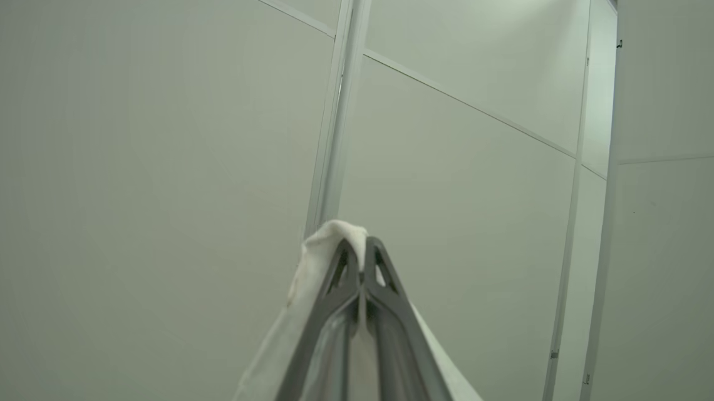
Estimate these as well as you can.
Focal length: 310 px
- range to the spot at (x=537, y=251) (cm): 97.4
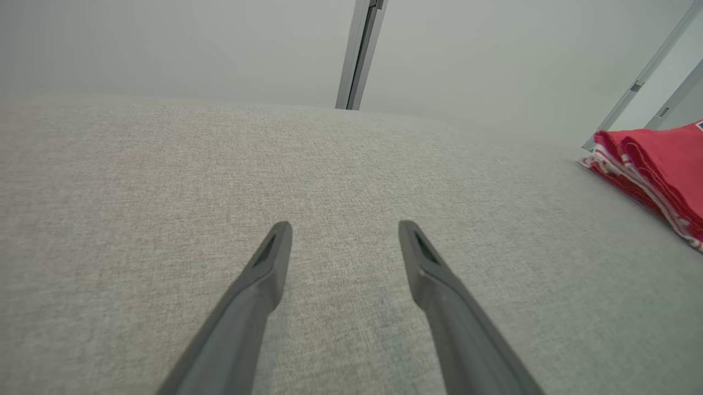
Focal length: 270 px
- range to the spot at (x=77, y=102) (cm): 22.2
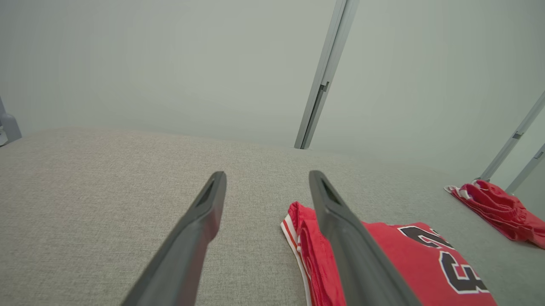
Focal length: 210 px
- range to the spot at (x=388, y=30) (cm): 64.4
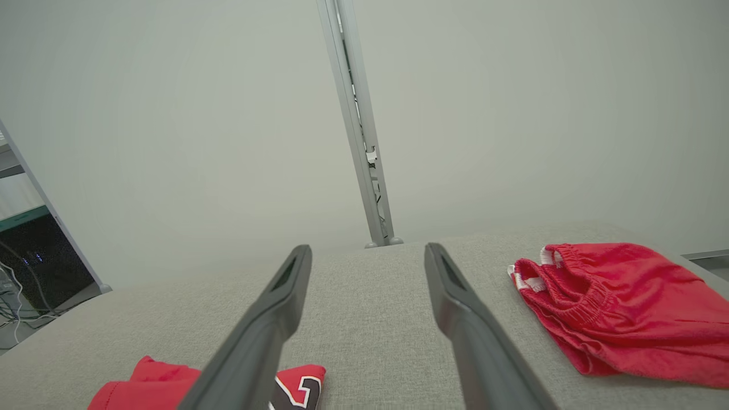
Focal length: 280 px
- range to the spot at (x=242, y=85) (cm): 64.6
